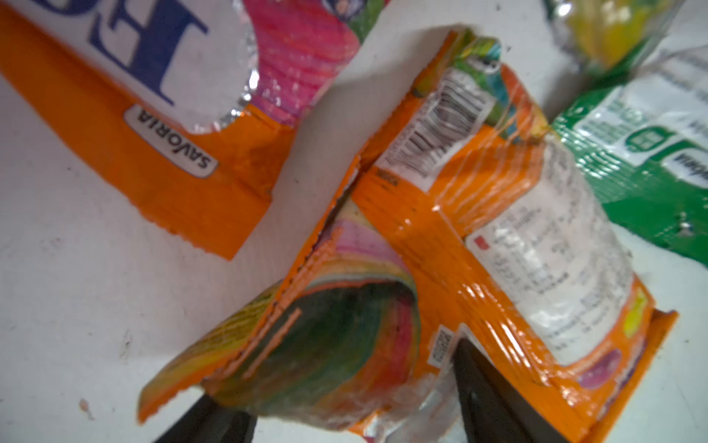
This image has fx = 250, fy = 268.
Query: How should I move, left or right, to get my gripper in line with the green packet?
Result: right
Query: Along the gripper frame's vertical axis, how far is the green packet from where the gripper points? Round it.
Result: up: 0.08 metres
